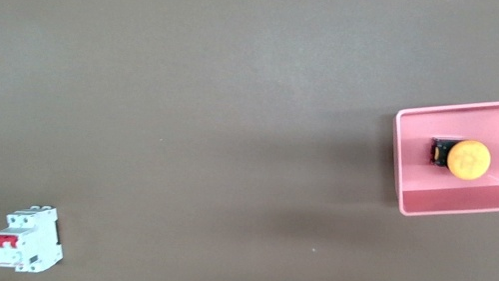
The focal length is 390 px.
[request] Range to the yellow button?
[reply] 37.2 centimeters
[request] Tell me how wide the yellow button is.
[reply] 4.0 centimeters
